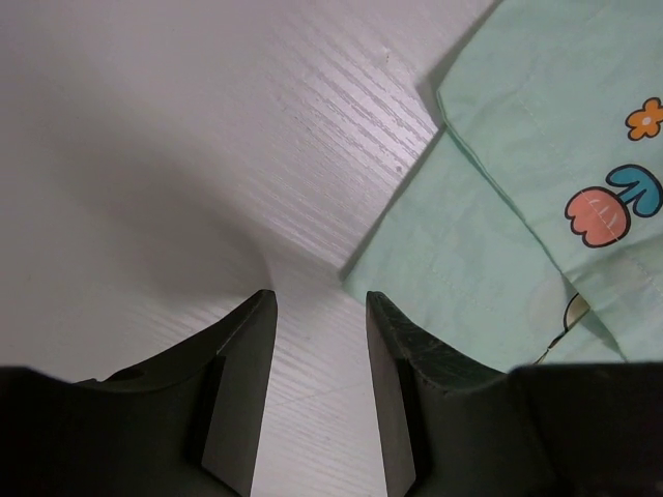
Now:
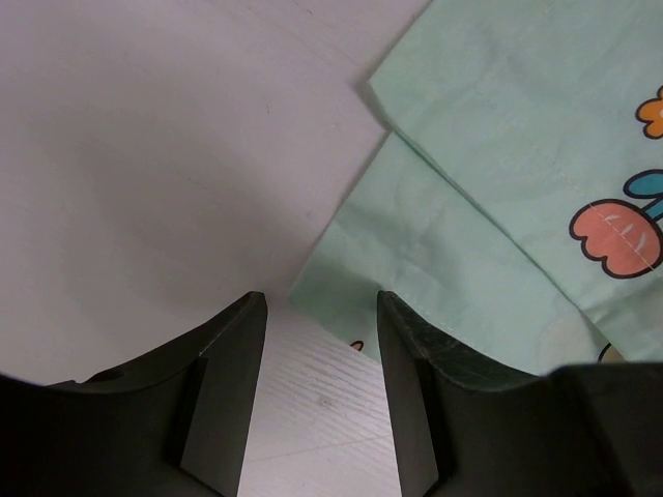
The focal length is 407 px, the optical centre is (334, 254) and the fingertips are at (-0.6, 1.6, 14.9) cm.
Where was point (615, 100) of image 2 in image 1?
[614, 109]
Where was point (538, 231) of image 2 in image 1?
[543, 214]
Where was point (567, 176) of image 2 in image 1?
[570, 169]
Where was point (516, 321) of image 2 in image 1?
[518, 283]
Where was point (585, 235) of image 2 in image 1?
[574, 215]
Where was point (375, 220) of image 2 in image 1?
[422, 212]
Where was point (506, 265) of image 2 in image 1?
[516, 243]
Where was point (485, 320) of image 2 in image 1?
[494, 288]
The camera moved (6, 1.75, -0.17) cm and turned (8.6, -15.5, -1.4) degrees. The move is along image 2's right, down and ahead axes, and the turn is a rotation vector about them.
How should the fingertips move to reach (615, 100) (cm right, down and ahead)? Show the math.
Same point in image 1: (614, 109)
Lens distortion: small
With the camera's turn undone = (614, 109) rotated by (-8.6, 15.5, 1.4) degrees = (802, 155)
Disparity in x = 802 - 615 = 187 px
Pixels from centre = 802 - 334 = 468 px
Depth = (focal length · move right - pixels from centre · move ahead) / disparity = (407 · 6 - 468 · (-0.17)) / 187 = (2442 - (-79.56)) / 187 = 2521.56 / 187 = 13.5 cm
Right of the camera ≈ 9.5 cm
Down from the camera ≈ -5.2 cm
From the fingertips = (right, down, depth) - fingertips = (9.5, -5.2, 13.5) - (-0.6, 1.6, 14.9) = (10.1, -6.8, -1.4) cm
Would the fingertips close on that exact spot? no
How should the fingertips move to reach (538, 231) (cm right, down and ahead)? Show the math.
Same point in image 1: (543, 214)
Lens distortion: small
With the camera's turn undone = (543, 214) rotated by (-8.6, 15.5, 1.4) degrees = (709, 281)
Disparity in x = 709 - 538 = 171 px
Pixels from centre = 709 - 334 = 375 px
Depth = (focal length · move right - pixels from centre · move ahead) / disparity = (407 · 6 - 375 · (-0.17)) / 171 = (2442 - (-63.75)) / 171 = 2505.75 / 171 = 14.7 cm
Right of the camera = (x - centre x) · depth / focal length = (538 - 334) · 14.7 / 407 = 7.4 cm
Down from the camera = (y - centre y) · depth / focal length = (231 - 254) · 14.7 / 407 = -0.8 cm
From the fingertips = (right, down, depth) - fingertips = (7.4, -0.8, 14.7) - (-0.6, 1.6, 14.9) = (8.0, -2.4, -0.2) cm
Would the fingertips close on that exact spot? no
